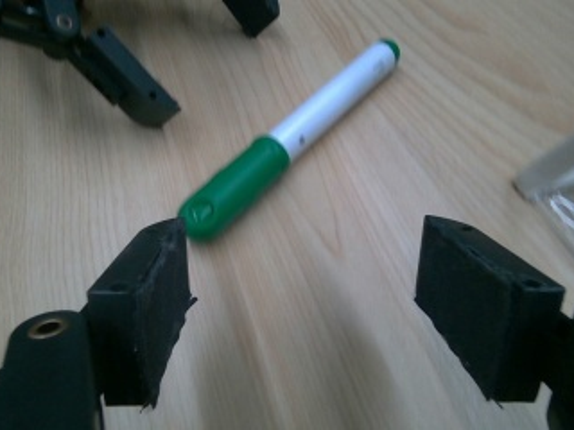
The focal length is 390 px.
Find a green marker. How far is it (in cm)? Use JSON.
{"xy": [225, 197], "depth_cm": 13.0}
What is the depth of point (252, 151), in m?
0.14
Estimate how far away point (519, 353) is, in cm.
6.7
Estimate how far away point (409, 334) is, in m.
0.12
